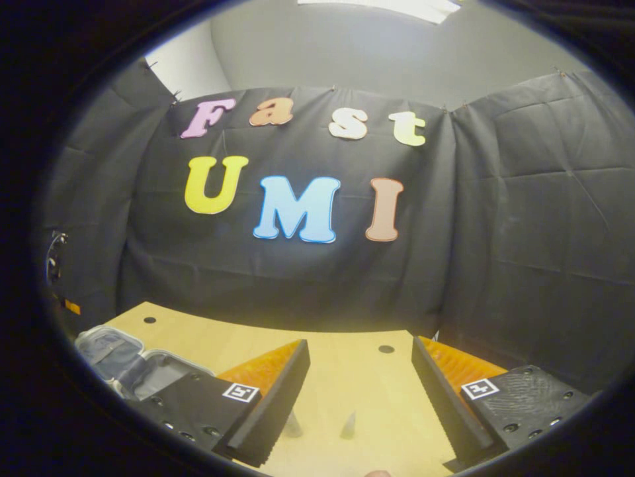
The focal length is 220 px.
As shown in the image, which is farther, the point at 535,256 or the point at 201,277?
the point at 201,277

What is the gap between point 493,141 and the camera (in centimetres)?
63.2

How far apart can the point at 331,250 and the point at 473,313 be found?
665 millimetres

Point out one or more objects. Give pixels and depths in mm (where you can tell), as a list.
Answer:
- bench (346, 371): 482 mm
- ceiling panel (392, 6)

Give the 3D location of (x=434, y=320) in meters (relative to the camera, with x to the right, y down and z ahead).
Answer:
(0.542, 0.433, 0.853)

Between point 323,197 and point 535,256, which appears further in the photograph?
point 323,197

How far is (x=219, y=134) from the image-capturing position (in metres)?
0.846

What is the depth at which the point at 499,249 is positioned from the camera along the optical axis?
615mm

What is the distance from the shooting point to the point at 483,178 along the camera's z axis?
2.297 ft

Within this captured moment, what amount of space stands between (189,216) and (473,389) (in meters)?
1.011

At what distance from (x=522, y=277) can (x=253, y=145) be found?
123.2cm

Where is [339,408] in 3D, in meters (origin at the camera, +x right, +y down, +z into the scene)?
(0.026, 0.413, 0.332)

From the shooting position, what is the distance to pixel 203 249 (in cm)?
83.7

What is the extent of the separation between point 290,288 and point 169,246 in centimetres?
59.3

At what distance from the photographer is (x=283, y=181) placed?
871mm

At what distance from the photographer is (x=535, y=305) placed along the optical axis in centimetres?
42.2

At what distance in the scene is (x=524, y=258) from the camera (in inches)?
19.74

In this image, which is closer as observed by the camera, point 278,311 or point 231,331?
point 231,331
